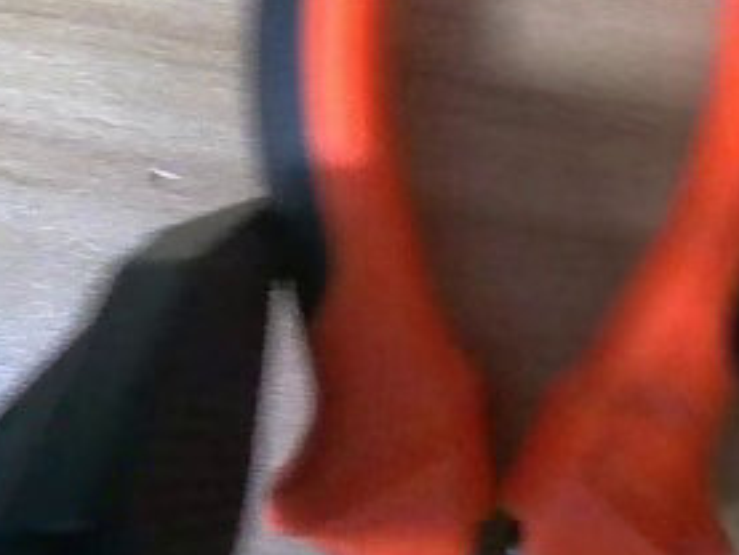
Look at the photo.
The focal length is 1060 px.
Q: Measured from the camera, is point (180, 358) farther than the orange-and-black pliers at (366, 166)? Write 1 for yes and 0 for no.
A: 0
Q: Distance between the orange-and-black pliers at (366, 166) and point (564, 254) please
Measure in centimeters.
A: 2.3 centimeters
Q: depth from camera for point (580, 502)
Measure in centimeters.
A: 9.6 centimeters
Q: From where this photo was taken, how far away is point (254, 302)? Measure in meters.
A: 0.096 meters
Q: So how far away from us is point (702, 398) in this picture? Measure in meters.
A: 0.096 meters
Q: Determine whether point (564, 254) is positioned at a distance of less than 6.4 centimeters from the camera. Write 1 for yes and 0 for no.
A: 0
